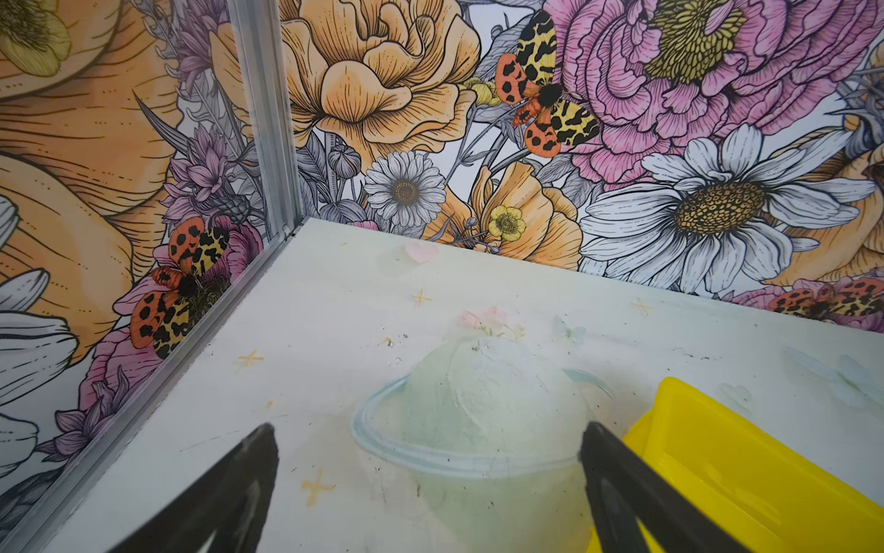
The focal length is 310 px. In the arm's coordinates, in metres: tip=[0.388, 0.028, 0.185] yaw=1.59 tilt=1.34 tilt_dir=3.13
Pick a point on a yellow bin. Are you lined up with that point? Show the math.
Yellow bin: at (765, 494)
Where the gripper would land if it went straight down: below the picture
Gap right in the picture ≈ 0.275 m
Gap up in the picture ≈ 0.036 m
Picture right, in the arm's axes = (cos(yaw), sin(yaw)) = (cos(1.59), sin(1.59)) = (-0.019, 1.000)
Picture up, in the arm's axes = (-sin(yaw), cos(yaw)) = (-1.000, -0.019)
Move = gap right × picture right + gap up × picture up = 0.275 × (-0.019, 1.000) + 0.036 × (-1.000, -0.019) = (-0.041, 0.274) m
New position = tip + move = (0.388, 0.028) + (-0.041, 0.274) = (0.347, 0.302) m
Length of the move = √((-0.041)² + 0.274²) = 0.277 m
Lined up (within 0.02 m)? 0.277 ≥ 0.02, so no
